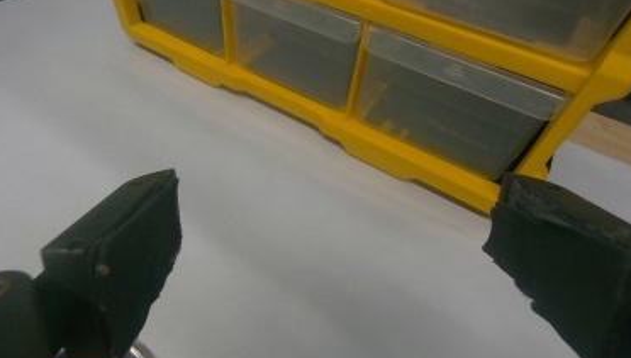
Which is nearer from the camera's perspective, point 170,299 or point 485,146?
point 170,299

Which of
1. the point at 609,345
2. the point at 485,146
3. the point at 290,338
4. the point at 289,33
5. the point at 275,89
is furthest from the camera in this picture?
the point at 275,89

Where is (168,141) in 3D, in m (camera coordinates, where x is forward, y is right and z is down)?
(0.294, -0.120, -0.030)

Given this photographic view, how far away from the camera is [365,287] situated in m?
0.23

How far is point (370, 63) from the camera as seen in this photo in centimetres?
25.0

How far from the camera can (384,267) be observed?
24.3 centimetres

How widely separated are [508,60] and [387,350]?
0.17m

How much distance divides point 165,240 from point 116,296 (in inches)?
0.72

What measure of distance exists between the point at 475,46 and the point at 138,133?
10.00 inches

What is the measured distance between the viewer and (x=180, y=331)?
204mm

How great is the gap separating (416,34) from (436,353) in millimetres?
183

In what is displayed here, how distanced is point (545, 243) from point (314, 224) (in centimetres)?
18.8

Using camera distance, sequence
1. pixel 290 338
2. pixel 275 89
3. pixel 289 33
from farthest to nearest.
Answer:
pixel 275 89, pixel 289 33, pixel 290 338

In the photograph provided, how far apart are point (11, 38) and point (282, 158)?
328mm

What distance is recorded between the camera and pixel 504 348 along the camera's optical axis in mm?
218

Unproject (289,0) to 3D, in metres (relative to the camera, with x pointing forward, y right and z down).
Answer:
(0.246, -0.018, -0.121)

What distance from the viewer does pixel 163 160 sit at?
281 millimetres

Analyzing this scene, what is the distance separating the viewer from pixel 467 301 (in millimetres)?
234

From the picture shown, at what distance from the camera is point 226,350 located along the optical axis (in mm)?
200

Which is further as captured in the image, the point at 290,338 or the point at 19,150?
the point at 19,150

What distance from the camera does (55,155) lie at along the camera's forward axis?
0.894 feet

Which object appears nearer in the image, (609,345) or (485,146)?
(609,345)

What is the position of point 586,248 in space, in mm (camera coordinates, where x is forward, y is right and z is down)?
(69, 49, 12)
